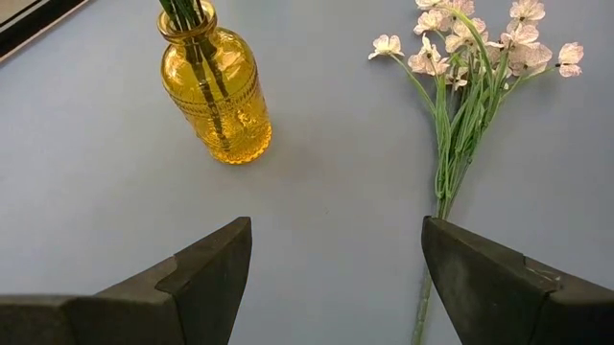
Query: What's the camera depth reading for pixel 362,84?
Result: 31 cm.
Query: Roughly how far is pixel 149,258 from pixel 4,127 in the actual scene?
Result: 22 cm.
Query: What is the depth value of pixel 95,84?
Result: 32 cm.
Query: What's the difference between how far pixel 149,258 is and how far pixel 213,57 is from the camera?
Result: 6 cm.
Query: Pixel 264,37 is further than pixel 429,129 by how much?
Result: 6 cm.
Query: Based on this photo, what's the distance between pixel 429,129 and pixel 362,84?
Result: 8 cm.
